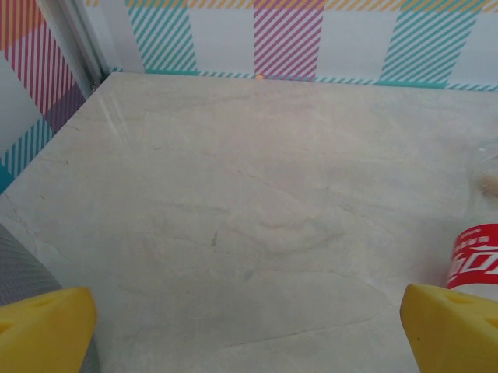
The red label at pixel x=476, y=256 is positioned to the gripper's right.
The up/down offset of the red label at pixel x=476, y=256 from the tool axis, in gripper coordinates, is 1.8 in down.
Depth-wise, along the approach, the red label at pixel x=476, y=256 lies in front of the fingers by 3.0 in.
